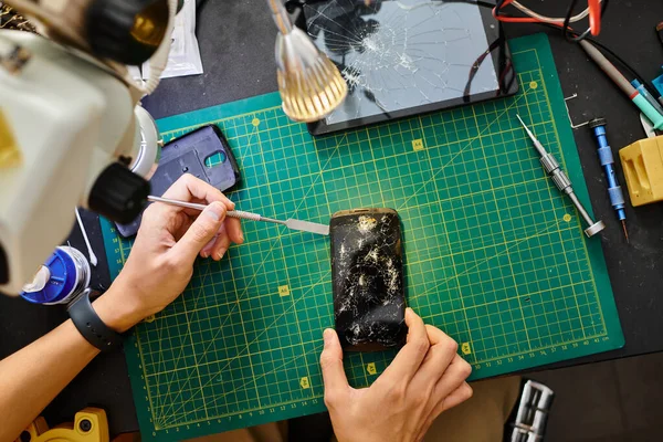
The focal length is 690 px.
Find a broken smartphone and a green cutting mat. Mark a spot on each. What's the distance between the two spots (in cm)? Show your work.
Broken smartphone: pixel (368, 279), depth ≈ 64.6 cm
Green cutting mat: pixel (453, 256), depth ≈ 65.3 cm
Gap in the image plane ≈ 8.4 cm
Depth gap = 65.3 − 64.6 = 0.7 cm
Distance = √(gap in the image plane² + depth gap²) = √(8.4² + 0.7²) = 8.4 cm
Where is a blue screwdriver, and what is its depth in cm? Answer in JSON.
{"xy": [609, 170], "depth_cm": 63.7}
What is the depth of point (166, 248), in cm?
63.1
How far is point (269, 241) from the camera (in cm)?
66.6
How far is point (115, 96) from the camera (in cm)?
43.6
